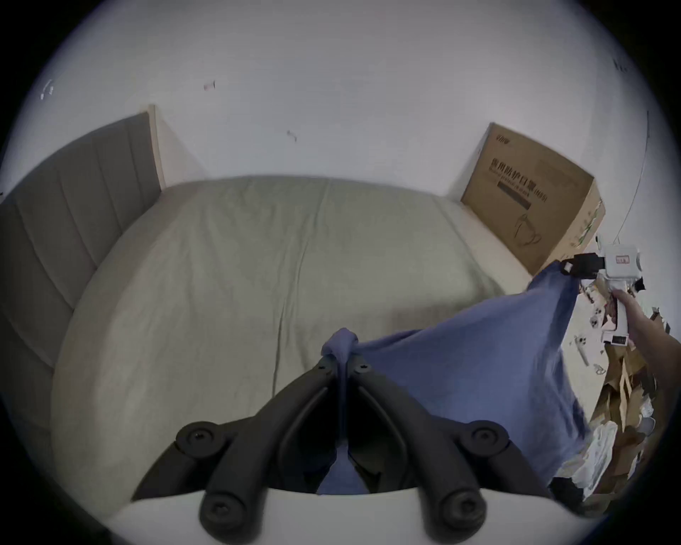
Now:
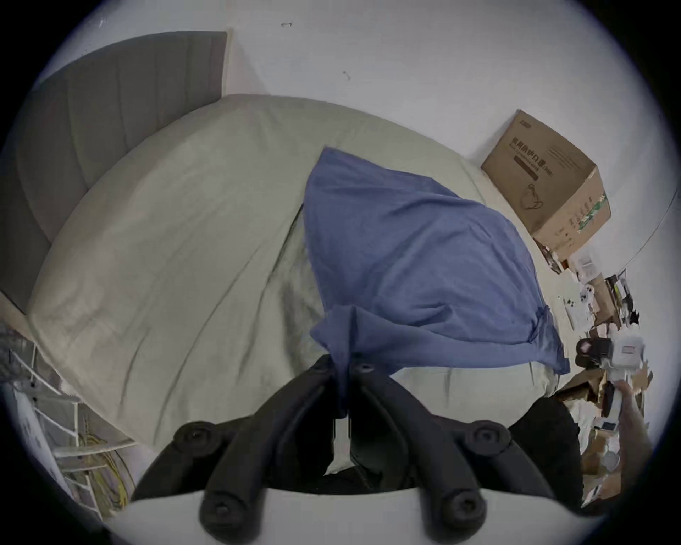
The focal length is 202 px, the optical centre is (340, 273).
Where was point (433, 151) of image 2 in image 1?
[410, 215]
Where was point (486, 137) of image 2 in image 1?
[460, 166]
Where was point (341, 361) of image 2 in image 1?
on the gripper
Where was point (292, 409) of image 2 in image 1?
on the gripper
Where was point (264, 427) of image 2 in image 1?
on the gripper
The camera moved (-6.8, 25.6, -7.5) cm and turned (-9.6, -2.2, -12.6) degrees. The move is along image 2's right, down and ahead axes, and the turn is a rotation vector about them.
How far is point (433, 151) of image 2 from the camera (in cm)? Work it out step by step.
Same point in image 1: (410, 215)
Lens distortion: too large to triangulate
Depth by eye ≈ 68.1 cm
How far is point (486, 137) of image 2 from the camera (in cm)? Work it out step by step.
Same point in image 1: (460, 166)
Lens distortion: too large to triangulate
Depth by eye ≈ 79.7 cm
